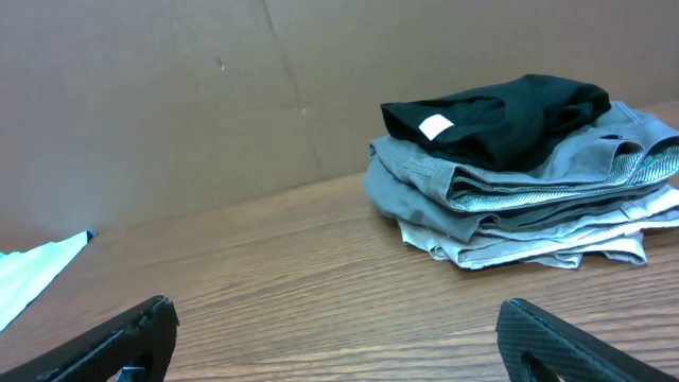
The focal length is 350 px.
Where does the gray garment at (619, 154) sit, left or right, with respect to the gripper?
Right, I think.
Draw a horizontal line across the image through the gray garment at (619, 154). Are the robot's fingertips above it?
No.
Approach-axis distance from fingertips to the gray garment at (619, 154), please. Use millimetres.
About 211 millimetres.
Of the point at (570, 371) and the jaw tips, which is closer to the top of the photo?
The jaw tips are nearer the top of the photo than the point at (570, 371).
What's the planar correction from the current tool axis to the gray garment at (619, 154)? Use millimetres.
Move the gripper 243 millimetres to the right and 24 millimetres down.
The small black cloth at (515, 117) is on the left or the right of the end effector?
Going by the photo, right.
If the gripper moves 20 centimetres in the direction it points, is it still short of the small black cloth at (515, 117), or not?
Yes
